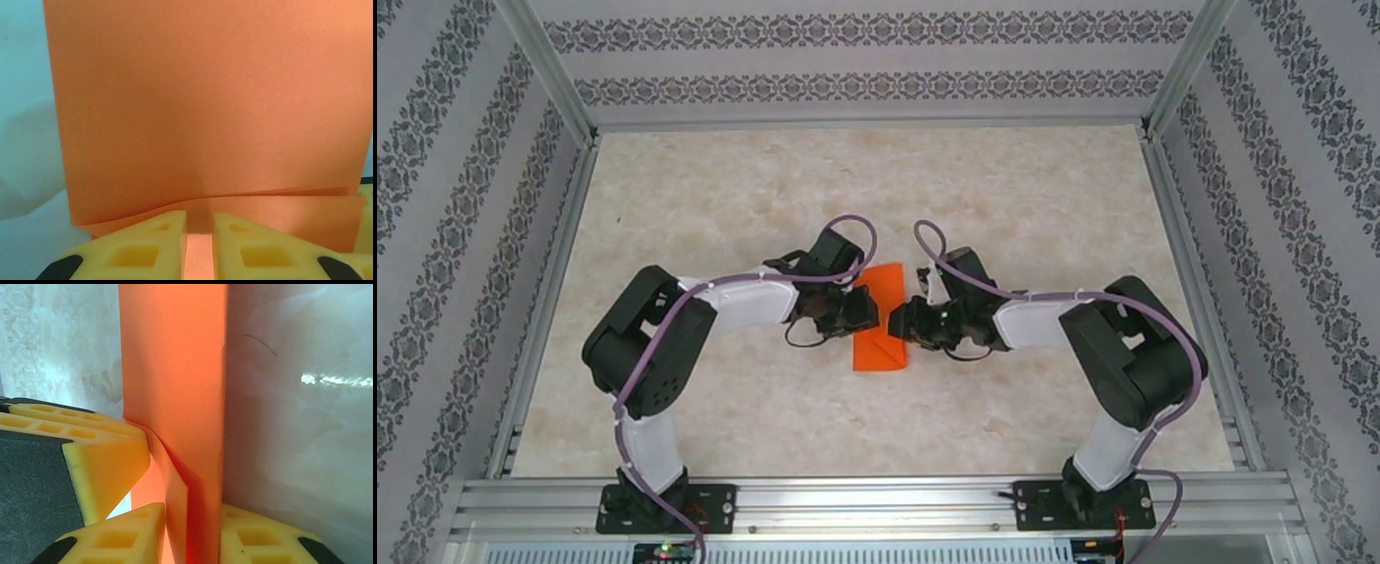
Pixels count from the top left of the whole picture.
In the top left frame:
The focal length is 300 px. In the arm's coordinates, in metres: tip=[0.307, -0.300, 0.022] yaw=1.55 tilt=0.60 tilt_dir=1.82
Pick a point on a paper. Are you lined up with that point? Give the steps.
Paper: pixel (218, 77)
Where the gripper would land if lowered straight down: (200, 225)
Error right in the picture ≈ 0.004 m
Error up in the picture ≈ 0.047 m
Picture right, in the arm's axes = (cos(yaw), sin(yaw)) = (cos(1.55), sin(1.55)) = (0.021, 1.000)
Picture up, in the arm's axes = (-sin(yaw), cos(yaw)) = (-1.000, 0.021)
Move = error right × picture right + error up × picture up = 0.004 × (0.021, 1.000) + 0.047 × (-1.000, 0.021) = (-0.047, 0.005) m
Target = tip + move = (0.307, -0.300) + (-0.047, 0.005) = (0.260, -0.295) m
Length of the move = √((-0.047)² + 0.005²) = 0.047 m
Lined up (within 0.02 m)? 0.047 ≥ 0.02, so no
